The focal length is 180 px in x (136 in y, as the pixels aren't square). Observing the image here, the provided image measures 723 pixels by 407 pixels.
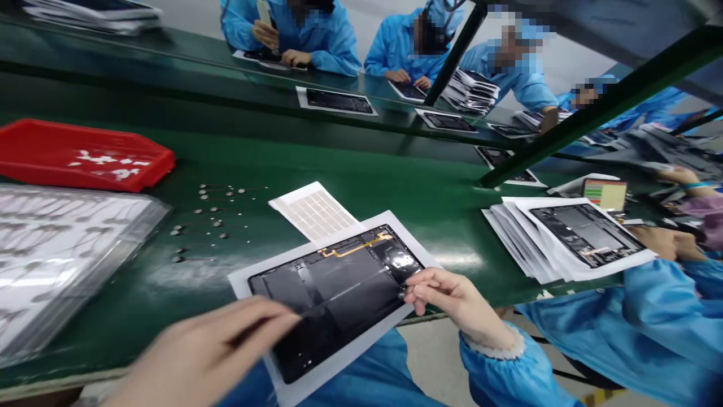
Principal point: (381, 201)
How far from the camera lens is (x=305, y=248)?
0.932ft

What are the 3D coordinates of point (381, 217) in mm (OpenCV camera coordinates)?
(0, 43, 355)

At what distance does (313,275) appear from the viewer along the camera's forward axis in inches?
10.41

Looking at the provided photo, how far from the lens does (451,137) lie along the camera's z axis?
0.71 meters

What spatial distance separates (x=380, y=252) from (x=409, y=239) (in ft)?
0.21

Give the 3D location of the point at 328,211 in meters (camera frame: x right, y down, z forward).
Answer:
(-0.099, 0.024, 0.327)

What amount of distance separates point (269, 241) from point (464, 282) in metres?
0.29

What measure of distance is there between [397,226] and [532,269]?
29.0 cm

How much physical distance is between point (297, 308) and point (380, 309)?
4.51 inches

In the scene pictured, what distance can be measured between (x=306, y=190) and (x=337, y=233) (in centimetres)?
11.8

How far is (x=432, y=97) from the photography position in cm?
83.3

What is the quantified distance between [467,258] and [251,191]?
0.45m

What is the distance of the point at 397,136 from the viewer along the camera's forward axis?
1.03 meters

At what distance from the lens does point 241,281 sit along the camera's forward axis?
23.6 cm

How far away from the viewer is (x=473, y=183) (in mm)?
529

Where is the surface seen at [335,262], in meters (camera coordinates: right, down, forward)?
(-0.075, 0.131, 0.286)

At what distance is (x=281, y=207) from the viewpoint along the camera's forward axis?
0.963ft

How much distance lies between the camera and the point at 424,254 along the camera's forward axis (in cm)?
33.4
